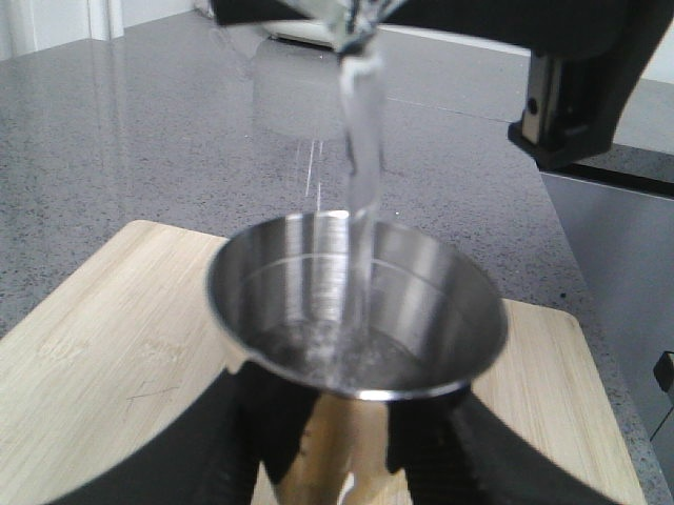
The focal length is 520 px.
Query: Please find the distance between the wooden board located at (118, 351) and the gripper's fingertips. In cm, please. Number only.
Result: 15.5
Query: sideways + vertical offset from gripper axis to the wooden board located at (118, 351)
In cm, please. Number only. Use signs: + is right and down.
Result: (-9.6, 6.1)
